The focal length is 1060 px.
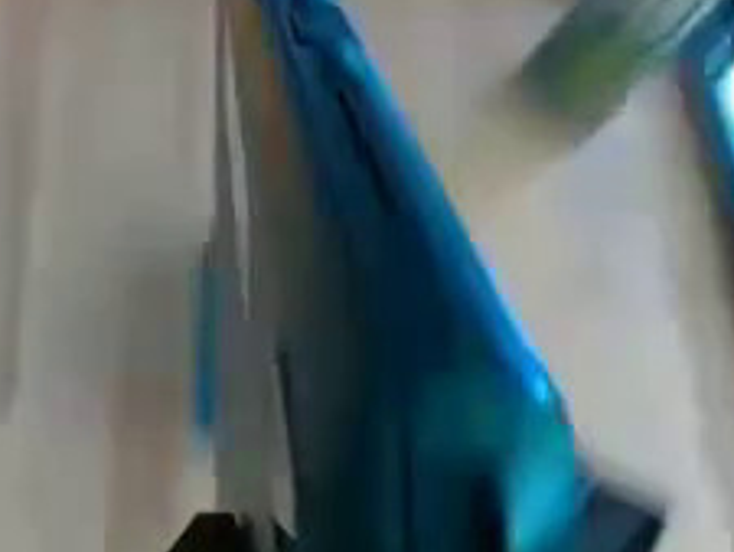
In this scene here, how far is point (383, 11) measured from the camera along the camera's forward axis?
0.696 metres

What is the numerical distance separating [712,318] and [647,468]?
5.16 inches

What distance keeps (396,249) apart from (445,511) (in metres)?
0.017

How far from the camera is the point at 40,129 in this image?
52.8cm

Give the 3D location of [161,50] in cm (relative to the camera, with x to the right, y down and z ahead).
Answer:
(-11.6, -12.5, 59.3)

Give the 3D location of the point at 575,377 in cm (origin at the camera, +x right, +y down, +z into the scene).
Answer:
(11.4, 5.8, 61.1)

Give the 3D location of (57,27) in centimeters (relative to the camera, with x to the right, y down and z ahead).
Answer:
(-16.8, -13.3, 56.7)

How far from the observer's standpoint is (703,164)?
30.15 inches

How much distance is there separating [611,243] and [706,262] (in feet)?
0.244

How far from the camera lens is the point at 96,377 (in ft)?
1.549

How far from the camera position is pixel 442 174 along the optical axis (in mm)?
645

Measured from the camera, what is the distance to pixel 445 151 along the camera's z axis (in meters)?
0.656

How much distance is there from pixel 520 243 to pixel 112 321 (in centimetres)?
26.3

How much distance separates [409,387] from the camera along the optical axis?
0.061 m

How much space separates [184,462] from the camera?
0.472m

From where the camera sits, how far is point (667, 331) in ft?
2.187
